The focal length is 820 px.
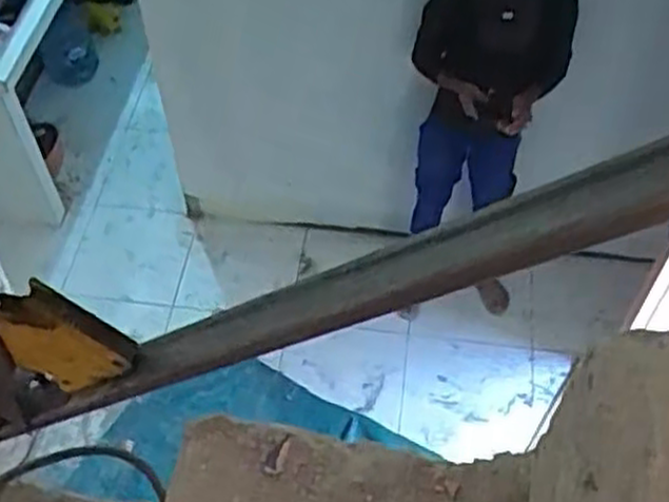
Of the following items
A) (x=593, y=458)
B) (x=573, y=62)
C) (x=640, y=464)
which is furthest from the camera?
(x=573, y=62)

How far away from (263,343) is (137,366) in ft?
0.323

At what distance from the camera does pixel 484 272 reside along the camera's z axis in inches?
13.61

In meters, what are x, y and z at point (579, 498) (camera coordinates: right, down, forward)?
(0.112, 0.113, 0.377)

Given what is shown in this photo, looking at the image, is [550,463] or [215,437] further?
[215,437]

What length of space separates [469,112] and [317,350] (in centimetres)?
104.6

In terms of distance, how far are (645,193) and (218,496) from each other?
0.333 metres

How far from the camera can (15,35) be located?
2.632 m

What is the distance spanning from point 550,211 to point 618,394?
88mm

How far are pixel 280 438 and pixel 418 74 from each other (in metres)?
1.633

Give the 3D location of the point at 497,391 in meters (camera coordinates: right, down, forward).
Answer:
(0.548, 0.472, 2.760)

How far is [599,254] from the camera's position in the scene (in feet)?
8.856

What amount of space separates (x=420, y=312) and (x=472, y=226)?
236.7 centimetres

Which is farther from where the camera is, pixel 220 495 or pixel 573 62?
pixel 573 62

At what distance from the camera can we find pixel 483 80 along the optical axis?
2009mm

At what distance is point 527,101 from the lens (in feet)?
6.728

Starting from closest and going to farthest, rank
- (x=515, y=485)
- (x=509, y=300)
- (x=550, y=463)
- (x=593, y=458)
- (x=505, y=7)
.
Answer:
(x=593, y=458) → (x=550, y=463) → (x=515, y=485) → (x=505, y=7) → (x=509, y=300)

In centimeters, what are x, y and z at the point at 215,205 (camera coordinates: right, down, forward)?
(-42.9, -16.5, 294.7)

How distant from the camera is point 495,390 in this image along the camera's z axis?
2.755 metres

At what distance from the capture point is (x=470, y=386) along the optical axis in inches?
109.85

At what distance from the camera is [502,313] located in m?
2.649

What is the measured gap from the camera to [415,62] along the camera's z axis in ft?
6.702

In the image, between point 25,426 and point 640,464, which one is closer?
point 640,464
